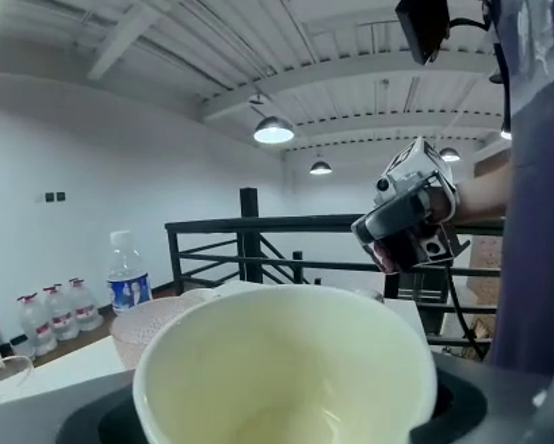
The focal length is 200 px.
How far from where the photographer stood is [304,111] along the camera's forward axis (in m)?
3.825

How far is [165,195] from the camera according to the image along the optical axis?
2.678m

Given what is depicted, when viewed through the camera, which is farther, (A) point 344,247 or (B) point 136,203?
(A) point 344,247

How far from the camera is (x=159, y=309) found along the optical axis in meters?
0.141

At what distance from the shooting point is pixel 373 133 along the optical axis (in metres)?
4.655

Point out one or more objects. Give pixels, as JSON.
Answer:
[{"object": "mug", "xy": [283, 405]}]

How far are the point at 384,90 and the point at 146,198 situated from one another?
12.662 feet

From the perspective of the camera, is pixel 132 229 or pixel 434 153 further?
pixel 132 229

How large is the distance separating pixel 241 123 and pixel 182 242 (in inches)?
112.04

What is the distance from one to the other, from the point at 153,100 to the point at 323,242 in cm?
423.8

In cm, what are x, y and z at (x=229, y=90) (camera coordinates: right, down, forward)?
(-73.2, -210.0, 298.0)

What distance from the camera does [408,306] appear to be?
0.430 metres

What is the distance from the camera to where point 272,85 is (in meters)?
2.668

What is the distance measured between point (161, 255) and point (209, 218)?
1047 millimetres

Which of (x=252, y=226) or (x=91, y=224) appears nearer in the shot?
(x=252, y=226)

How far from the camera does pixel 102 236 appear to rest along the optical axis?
1890mm

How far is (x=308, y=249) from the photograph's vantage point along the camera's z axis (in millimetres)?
4876

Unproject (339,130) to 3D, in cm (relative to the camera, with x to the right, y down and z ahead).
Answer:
(128.7, -193.8, 411.0)
